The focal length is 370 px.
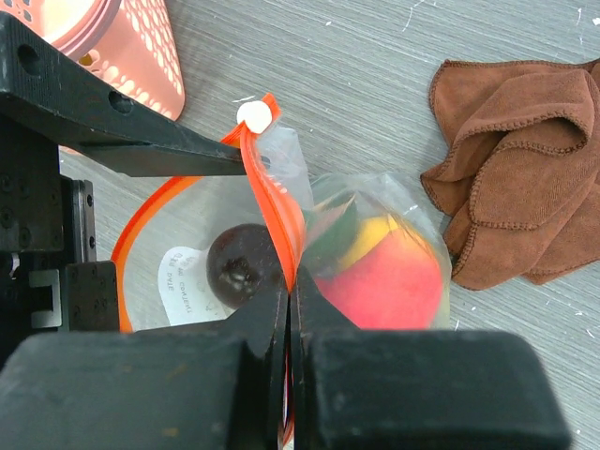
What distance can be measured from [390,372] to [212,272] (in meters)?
0.24

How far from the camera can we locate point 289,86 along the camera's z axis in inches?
15.44

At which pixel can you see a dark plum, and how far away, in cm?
(243, 268), 25.1 cm

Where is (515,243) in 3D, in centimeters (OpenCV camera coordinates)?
(17.7, 1.1, 29.4)

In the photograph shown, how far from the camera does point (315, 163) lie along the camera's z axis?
0.38 metres

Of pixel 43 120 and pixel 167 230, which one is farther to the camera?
pixel 167 230

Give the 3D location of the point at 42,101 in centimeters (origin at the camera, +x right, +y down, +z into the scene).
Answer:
(-6.9, -3.5, 9.9)

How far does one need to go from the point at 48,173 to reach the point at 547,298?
0.38 meters

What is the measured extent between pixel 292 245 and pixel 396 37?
347mm

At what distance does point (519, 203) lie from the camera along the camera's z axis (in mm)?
296

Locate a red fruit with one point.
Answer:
[394,281]

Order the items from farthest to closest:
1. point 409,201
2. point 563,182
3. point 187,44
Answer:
1. point 187,44
2. point 409,201
3. point 563,182

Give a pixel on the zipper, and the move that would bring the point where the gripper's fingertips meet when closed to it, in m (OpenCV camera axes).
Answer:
(266, 202), offset (-0.008, -0.027, -0.018)

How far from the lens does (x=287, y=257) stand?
12.0cm

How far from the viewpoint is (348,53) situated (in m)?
0.39

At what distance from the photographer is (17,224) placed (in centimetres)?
10.7

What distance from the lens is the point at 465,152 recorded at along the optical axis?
12.13 inches

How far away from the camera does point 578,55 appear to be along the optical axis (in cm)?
35.3

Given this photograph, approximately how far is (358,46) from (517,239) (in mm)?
249

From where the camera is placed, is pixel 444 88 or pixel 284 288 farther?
pixel 444 88
